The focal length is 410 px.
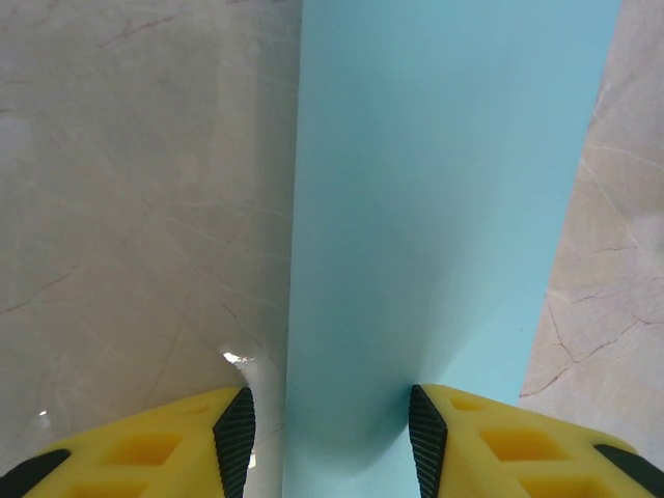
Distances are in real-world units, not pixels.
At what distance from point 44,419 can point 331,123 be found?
77 mm

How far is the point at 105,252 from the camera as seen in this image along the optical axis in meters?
0.070

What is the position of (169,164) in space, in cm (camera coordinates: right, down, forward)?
(-2.7, -1.5, 6.9)

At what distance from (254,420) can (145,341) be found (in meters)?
0.034

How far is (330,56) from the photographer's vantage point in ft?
0.245

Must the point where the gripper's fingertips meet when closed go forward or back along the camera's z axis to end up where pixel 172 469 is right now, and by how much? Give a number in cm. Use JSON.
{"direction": "back", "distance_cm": 3.6}

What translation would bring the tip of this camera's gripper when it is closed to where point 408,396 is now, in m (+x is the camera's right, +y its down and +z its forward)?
(0.021, 0.004, 0.017)

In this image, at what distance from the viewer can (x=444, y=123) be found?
89 millimetres

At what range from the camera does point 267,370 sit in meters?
0.092

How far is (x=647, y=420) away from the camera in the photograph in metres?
0.192

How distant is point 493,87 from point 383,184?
35 millimetres

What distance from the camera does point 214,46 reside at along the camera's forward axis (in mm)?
66

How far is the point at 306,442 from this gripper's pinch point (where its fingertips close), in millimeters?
16

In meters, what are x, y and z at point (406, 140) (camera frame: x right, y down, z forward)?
(0.017, -0.023, 0.086)

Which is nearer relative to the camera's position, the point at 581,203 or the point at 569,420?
the point at 581,203

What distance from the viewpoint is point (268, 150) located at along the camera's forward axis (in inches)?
2.98

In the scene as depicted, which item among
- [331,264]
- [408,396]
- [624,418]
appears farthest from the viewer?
[624,418]

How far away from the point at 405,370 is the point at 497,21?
0.085m

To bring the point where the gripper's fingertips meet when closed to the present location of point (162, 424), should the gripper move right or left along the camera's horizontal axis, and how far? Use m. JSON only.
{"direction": "left", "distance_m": 0.029}

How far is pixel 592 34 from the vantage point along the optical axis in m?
0.100

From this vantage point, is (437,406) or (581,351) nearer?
(437,406)

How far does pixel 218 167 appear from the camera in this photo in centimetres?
7.3

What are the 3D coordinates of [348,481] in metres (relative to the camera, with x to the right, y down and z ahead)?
(0.006, 0.063, 0.110)

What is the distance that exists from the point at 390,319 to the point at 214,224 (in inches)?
1.88

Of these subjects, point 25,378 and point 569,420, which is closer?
point 25,378

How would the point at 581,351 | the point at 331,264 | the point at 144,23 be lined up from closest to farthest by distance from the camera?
the point at 144,23 → the point at 331,264 → the point at 581,351

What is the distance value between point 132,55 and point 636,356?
0.202 meters
